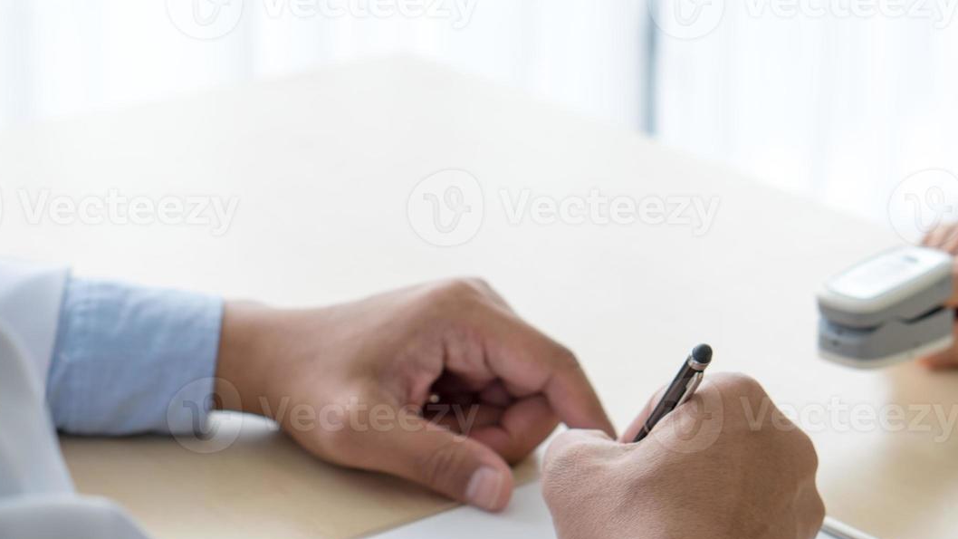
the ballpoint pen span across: 1.0 centimetres.
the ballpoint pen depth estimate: 78.5 centimetres.
